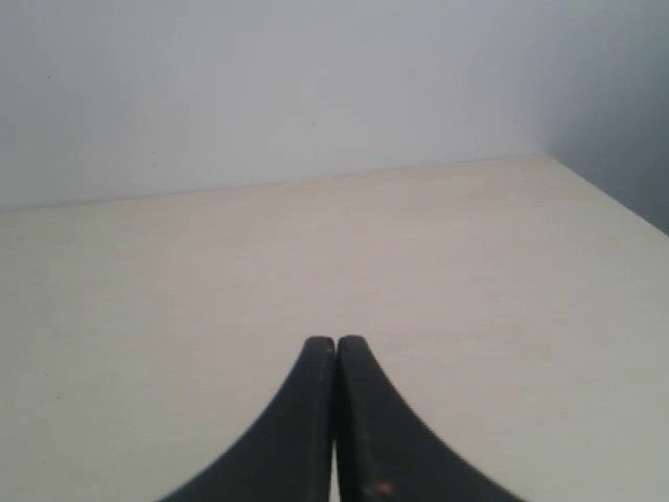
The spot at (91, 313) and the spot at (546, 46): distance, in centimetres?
Approx. 60.2cm.
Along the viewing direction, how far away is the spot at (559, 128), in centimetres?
Approx. 72.4cm.
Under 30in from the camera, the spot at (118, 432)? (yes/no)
Yes.
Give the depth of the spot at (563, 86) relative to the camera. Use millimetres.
Approx. 687mm.
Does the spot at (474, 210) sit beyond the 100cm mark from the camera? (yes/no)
No.
